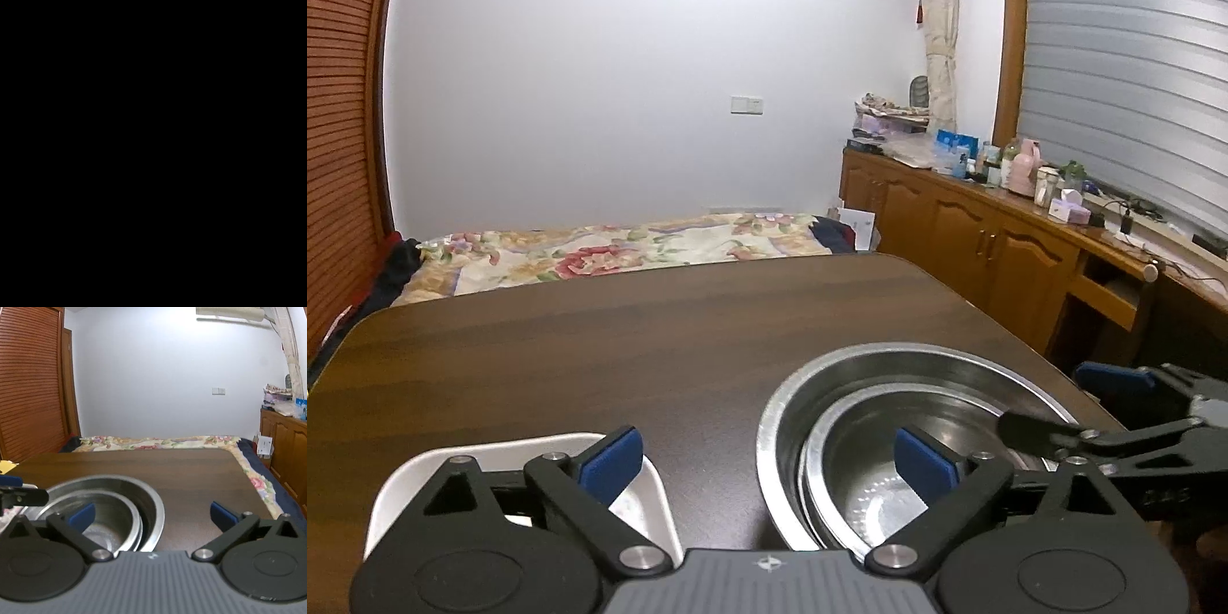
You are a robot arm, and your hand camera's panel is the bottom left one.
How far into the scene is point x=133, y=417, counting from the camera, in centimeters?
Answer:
216.6 centimeters
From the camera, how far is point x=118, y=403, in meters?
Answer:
2.123 meters
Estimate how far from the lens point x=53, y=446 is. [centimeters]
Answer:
121.1 centimeters
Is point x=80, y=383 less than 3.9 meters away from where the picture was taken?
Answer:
Yes
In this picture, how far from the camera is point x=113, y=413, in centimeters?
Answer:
218.5 centimeters
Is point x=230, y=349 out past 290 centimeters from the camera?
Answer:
No
